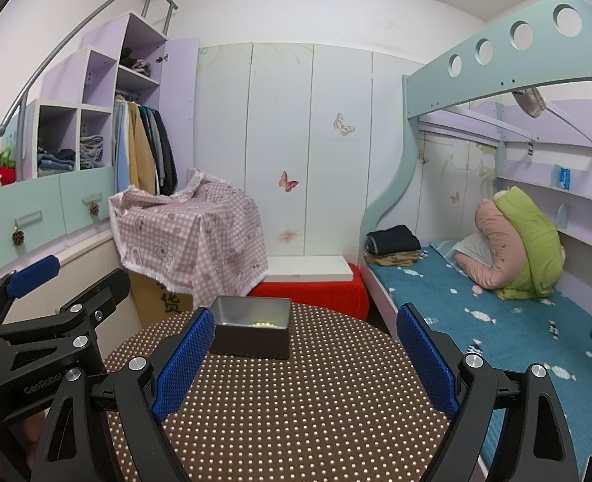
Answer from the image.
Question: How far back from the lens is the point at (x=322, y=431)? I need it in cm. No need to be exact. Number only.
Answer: 26

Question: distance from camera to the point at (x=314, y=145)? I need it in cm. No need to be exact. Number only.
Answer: 155

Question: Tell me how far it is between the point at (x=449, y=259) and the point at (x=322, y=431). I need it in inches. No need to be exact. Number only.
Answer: 64

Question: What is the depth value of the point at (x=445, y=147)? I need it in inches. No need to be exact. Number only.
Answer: 60

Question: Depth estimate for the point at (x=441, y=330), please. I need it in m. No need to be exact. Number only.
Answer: 0.85

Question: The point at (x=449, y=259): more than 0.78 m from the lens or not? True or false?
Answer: True.

